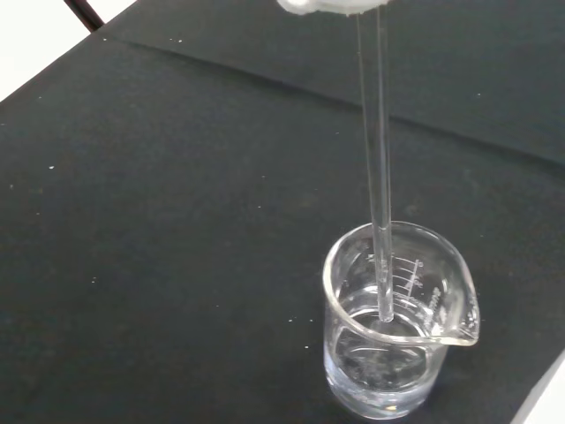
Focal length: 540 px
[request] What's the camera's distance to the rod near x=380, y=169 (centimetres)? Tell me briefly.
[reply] From the lens, the rod near x=380, y=169 is about 43.2 centimetres away.
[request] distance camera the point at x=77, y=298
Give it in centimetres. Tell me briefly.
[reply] Along the camera's viewing axis, the point at x=77, y=298 is 37.2 centimetres out.
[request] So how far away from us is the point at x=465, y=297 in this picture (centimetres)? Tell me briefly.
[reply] The point at x=465, y=297 appears at a camera distance of 24.8 centimetres.
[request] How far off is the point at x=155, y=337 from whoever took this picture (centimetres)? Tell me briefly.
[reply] From where the picture was taken, the point at x=155, y=337 is about 34.9 centimetres away.
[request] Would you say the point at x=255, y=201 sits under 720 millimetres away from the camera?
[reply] Yes
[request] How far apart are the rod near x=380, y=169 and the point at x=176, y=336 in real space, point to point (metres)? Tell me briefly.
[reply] distance from the rod near x=380, y=169 to the point at x=176, y=336 is roughly 0.204 metres
